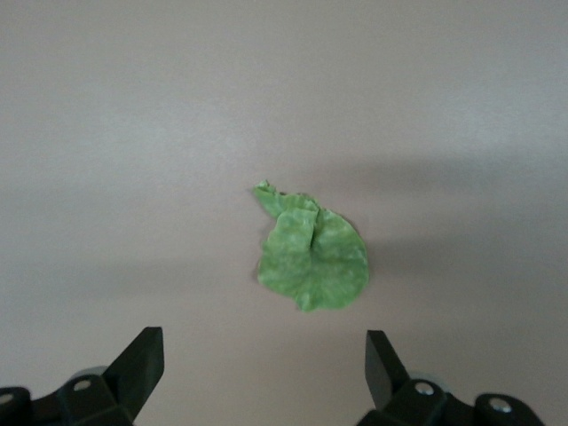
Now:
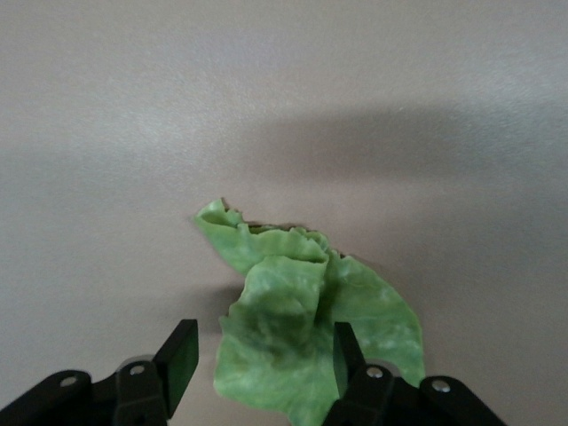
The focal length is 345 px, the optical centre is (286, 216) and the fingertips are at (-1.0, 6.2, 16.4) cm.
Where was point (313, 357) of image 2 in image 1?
[310, 261]
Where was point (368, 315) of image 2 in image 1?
[338, 240]
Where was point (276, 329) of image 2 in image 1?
[292, 244]
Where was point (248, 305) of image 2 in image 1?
[277, 234]
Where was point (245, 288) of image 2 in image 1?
[276, 225]
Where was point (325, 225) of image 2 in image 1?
[317, 194]
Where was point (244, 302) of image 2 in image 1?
[275, 232]
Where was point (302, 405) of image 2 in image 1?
[303, 291]
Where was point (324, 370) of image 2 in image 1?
[316, 269]
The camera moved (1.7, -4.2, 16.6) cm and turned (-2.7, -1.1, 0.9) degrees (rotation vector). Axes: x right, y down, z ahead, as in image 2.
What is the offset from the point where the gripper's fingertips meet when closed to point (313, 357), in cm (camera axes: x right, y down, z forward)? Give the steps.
In image 1: (310, 261)
Lens distortion: small
With the camera's turn undone = (310, 261) rotated by (2.7, 1.1, -0.9) degrees = (317, 244)
Parallax in y = 244 − 357 = -113 px
Pixels from centre = 244 − 216 = 28 px
Depth = (focal length × move down − pixels from centre × move ahead) / parallax = (345 × (-4.2) − 28 × 16.6) / (-113) = (-1449 − 464.8) / (-113) = -1913.8 / (-113) = 16.9 cm
Right of the camera = (x − centre x) × depth / focal length = (313 − 286) × 16.9 / 345 = 1.3 cm
Down from the camera = (y − centre y) × depth / focal length = (357 − 216) × 16.9 / 345 = 6.9 cm
Offset = (right, down, depth) − fingertips = (1.3, 6.9, 16.9) − (-1.0, 6.2, 16.4) = (2.3, 0.7, 0.5) cm
Is that point where the fingertips would close? maybe
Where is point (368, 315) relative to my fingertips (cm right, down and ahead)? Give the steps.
In image 1: (338, 240)
Lens distortion: small
With the camera's turn undone = (338, 240) rotated by (2.7, 1.1, -0.9) degrees = (345, 223)
Parallax in y = 223 − 315 = -92 px
Pixels from centre = 223 − 216 = 7 px
Depth = (focal length × move down − pixels from centre × move ahead) / parallax = (345 × (-4.2) − 7 × 16.6) / (-92) = (-1449 − 116.2) / (-92) = -1565.2 / (-92) = 17.0 cm
Right of the camera = (x − centre x) × depth / focal length = (368 − 286) × 17.0 / 345 = 4.0 cm
Down from the camera = (y − centre y) × depth / focal length = (315 − 216) × 17.0 / 345 = 4.9 cm
Offset = (right, down, depth) − fingertips = (4.0, 4.9, 17.0) − (-1.0, 6.2, 16.4) = (5.0, -1.3, 0.6) cm
Is that point where the fingertips would close? no
